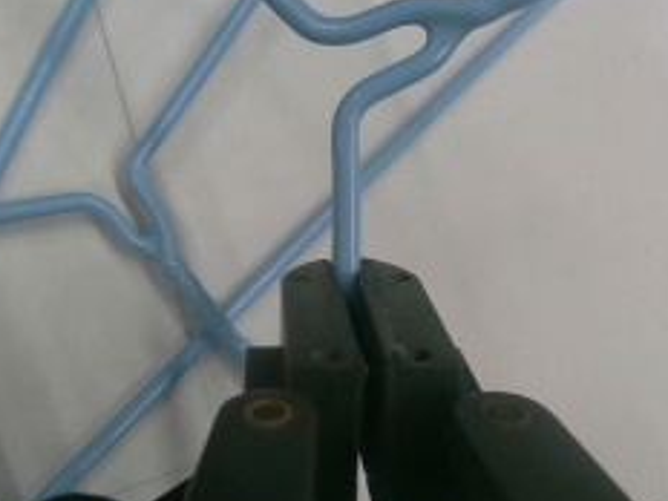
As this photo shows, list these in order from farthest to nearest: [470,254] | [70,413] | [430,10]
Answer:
[470,254] → [70,413] → [430,10]

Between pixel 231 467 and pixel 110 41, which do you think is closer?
pixel 231 467

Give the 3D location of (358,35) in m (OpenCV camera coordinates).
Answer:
(0.003, -0.032, 0.097)

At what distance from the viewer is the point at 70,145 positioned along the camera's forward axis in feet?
0.49

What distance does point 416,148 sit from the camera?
0.19 metres

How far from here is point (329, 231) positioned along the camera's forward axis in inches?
6.75

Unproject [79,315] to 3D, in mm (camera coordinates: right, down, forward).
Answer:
(-60, 15, 143)

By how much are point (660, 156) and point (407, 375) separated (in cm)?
18.7

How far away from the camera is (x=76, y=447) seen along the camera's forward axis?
13.8 cm

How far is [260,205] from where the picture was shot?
0.542 feet

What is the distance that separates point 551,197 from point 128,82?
130 mm

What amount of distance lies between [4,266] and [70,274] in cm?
1.5

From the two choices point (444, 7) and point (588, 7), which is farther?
point (588, 7)

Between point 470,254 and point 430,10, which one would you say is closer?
point 430,10

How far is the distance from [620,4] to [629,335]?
114 mm

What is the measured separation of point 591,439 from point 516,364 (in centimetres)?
3.4

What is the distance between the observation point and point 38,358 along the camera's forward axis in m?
0.14

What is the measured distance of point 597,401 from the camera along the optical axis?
195mm

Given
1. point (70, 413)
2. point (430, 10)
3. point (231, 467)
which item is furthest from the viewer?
point (70, 413)

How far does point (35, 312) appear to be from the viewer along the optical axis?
14.0 cm

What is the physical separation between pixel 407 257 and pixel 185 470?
3.24 inches

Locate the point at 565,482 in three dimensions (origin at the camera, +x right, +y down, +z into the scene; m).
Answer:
(0.021, 0.021, 0.058)

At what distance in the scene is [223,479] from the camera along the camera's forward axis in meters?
0.06
